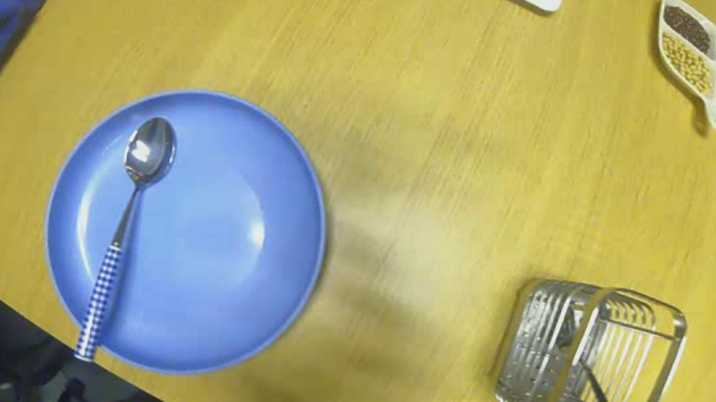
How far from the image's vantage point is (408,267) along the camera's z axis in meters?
0.280

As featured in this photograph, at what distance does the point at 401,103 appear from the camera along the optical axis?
305mm

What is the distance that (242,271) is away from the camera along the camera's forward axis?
269mm

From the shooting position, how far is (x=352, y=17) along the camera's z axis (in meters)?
0.319

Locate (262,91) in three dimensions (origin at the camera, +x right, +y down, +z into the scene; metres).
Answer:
(-0.067, -0.094, 0.305)

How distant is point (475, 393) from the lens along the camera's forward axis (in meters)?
0.261

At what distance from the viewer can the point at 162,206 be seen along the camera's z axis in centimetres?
27.8

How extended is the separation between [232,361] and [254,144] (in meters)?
0.161

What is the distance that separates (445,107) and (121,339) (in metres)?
0.292

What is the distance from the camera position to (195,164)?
28.3cm

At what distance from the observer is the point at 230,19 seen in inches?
12.51

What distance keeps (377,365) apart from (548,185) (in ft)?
0.620

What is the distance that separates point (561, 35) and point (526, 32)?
0.036m

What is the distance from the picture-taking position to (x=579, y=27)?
327mm

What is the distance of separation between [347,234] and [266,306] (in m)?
0.075

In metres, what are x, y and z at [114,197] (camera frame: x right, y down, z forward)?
(-0.172, -0.010, 0.276)

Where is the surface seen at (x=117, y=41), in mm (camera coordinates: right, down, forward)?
(-200, -173, 315)

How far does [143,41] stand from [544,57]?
32.5 cm
